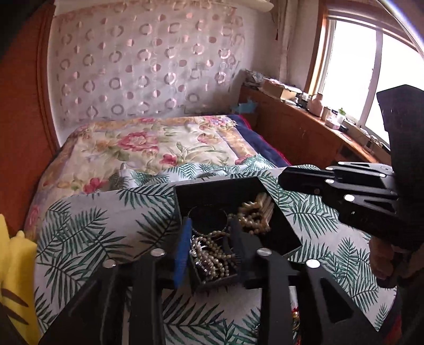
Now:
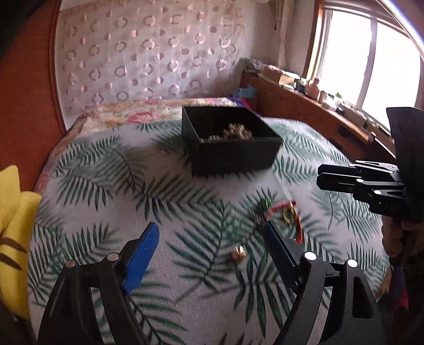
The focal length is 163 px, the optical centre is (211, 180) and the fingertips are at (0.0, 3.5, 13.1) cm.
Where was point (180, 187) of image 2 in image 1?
[179, 305]
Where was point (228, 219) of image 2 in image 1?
[230, 340]
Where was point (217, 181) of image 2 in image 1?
[220, 295]
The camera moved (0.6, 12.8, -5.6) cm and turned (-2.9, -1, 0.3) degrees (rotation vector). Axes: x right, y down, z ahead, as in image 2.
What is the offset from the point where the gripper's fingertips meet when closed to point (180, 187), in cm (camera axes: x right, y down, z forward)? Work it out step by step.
In image 1: (179, 305)
Lens distortion: too large to triangulate
Depth by eye ≈ 20.6 cm
Right of the camera = (x - centre x) * depth / focal length = (180 - 211) * 20.6 / 163 = -3.9 cm
Down from the camera = (y - centre y) * depth / focal length = (187 - 180) * 20.6 / 163 = 0.9 cm
From the fingertips = (right, down, depth) - fingertips = (-3.9, 0.9, 20.6) - (0.0, 3.5, 13.1) = (-3.9, -2.6, 7.5) cm
Between the fingers? no
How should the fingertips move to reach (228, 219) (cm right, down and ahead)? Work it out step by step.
In image 1: (230, 340)
Lens distortion: too large to triangulate
Depth by eye ≈ 18.0 cm
Right of the camera = (x - centre x) * depth / focal length = (228 - 211) * 18.0 / 163 = 1.9 cm
Down from the camera = (y - centre y) * depth / focal length = (219 - 180) * 18.0 / 163 = 4.3 cm
From the fingertips = (right, down, depth) - fingertips = (1.9, 4.3, 18.0) - (0.0, 3.5, 13.1) = (1.9, 0.8, 4.9) cm
Between the fingers? no
